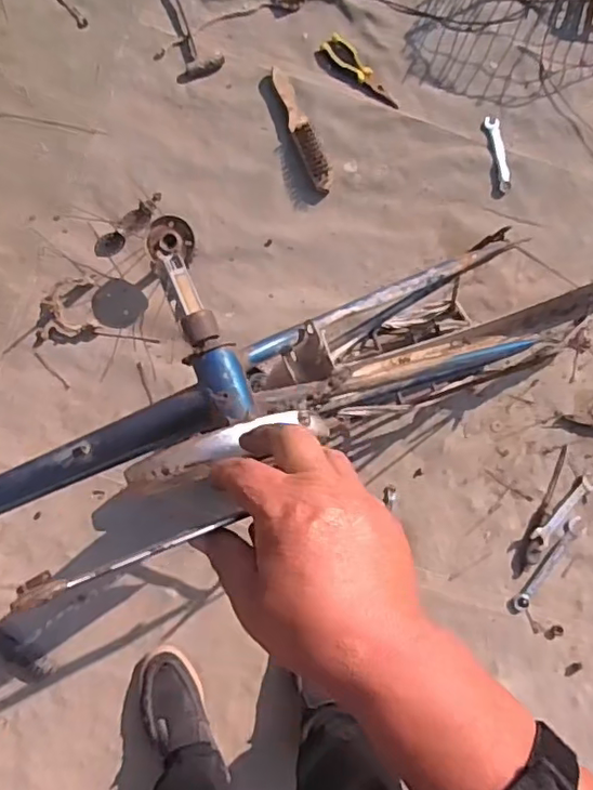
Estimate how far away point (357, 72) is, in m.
1.19
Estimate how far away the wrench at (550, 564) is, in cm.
111.0
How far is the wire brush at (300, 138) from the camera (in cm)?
116.4
